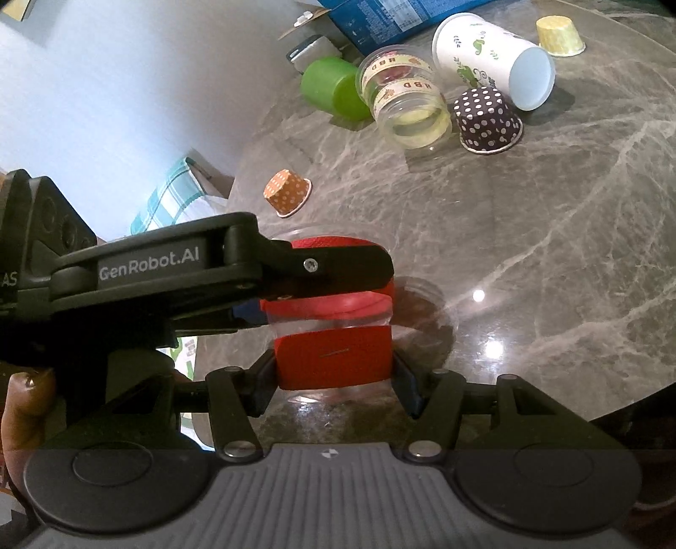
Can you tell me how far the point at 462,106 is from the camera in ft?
0.567

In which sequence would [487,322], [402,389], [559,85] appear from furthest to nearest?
[559,85] > [487,322] > [402,389]

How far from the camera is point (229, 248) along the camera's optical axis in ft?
0.249

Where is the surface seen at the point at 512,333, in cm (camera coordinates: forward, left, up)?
(12.7, -8.2, -2.5)

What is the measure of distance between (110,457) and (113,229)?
1.268m

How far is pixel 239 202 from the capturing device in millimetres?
419

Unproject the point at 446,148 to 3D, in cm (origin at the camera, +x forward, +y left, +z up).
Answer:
(20.6, -8.3, 9.7)

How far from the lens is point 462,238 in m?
0.167

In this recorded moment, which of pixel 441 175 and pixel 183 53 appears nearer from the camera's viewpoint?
pixel 441 175

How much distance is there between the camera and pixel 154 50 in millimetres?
510

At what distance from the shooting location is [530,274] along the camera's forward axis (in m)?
0.132

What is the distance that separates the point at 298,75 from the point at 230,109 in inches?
7.80

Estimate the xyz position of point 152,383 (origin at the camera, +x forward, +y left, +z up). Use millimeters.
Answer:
(78, 53, -30)

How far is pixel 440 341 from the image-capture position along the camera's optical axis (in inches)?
5.88

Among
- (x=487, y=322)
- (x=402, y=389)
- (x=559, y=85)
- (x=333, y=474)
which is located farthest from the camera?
(x=559, y=85)

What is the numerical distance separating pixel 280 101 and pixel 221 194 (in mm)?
352

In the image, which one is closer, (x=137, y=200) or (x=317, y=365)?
(x=317, y=365)

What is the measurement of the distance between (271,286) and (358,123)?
27.6cm

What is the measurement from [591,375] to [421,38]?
0.446 metres

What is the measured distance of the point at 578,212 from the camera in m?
0.124

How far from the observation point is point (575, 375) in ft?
0.323

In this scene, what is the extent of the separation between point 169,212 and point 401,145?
31.29 inches
